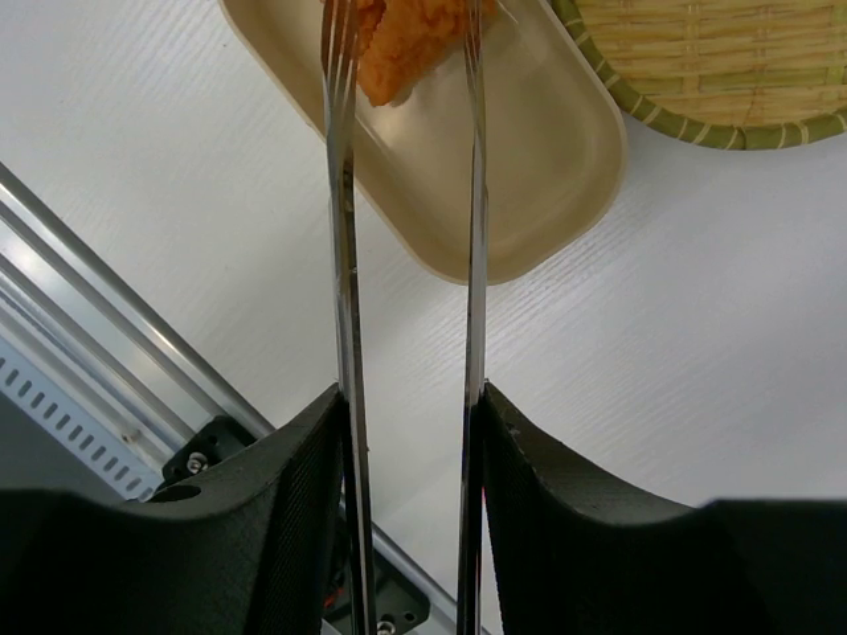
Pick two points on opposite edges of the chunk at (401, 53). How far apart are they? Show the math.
True size ≈ 3.9 cm
Endpoints: (359, 53), (449, 53)
Size in pixels = 449 - 359 = 90 px
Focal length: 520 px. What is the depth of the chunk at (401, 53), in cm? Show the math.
Distance from the camera = focal length * true size / size in pixels = 520 * 3.9 / 90 = 22.5 cm
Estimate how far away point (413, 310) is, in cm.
28.7
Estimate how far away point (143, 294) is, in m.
0.311
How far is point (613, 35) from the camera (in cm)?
21.1
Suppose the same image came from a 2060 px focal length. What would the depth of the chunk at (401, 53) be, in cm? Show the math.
Distance from the camera = focal length * true size / size in pixels = 2060 * 3.9 / 90 = 89.3 cm
